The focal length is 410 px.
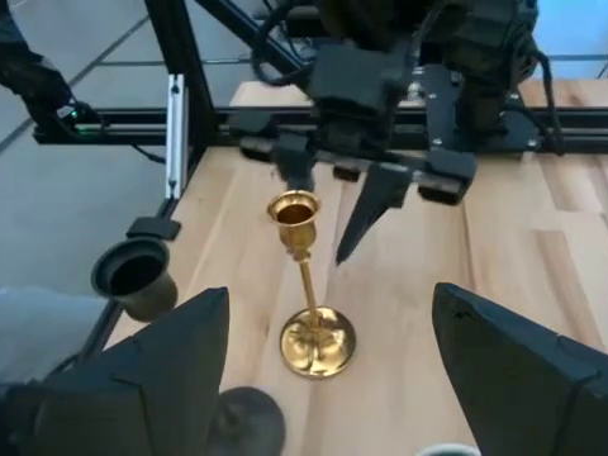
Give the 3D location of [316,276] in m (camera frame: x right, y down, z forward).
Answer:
(0.011, 0.048, 0.402)

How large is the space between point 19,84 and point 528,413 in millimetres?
665

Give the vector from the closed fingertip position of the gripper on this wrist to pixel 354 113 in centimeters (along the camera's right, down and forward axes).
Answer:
(2.5, -9.6, 16.9)

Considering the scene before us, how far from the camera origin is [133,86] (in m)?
2.451

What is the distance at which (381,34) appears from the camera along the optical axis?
29.7 centimetres

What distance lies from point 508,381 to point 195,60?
50.2 centimetres

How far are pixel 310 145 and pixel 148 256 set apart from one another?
0.168 meters

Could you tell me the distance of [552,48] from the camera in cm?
231.3

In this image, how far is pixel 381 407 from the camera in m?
0.314

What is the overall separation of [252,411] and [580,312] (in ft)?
0.942

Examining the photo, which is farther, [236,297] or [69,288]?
[69,288]

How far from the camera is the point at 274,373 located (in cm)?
34.0

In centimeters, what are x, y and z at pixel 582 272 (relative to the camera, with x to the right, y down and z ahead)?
(25.6, 4.2, 37.8)

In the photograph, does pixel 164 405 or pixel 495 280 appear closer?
pixel 164 405

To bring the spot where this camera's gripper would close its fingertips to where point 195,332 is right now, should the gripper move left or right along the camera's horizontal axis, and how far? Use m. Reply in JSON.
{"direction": "left", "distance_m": 0.029}

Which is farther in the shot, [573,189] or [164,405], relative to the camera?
[573,189]

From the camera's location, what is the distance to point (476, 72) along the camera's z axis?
17.52 inches

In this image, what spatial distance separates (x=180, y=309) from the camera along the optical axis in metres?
0.085

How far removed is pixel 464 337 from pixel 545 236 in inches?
14.98

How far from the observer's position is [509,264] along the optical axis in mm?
392

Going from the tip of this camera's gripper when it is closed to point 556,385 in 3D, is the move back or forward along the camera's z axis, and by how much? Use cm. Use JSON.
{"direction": "back", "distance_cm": 4.5}

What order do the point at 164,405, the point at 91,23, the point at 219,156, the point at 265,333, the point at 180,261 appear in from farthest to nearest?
the point at 91,23 > the point at 219,156 > the point at 180,261 > the point at 265,333 > the point at 164,405

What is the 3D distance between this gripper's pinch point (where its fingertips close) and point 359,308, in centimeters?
27.4

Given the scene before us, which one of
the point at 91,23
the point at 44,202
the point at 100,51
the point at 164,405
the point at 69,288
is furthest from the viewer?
the point at 91,23

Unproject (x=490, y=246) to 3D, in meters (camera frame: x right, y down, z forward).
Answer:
(0.185, 0.018, 0.408)

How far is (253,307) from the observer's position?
1.265 ft

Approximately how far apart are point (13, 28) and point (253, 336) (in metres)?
0.503
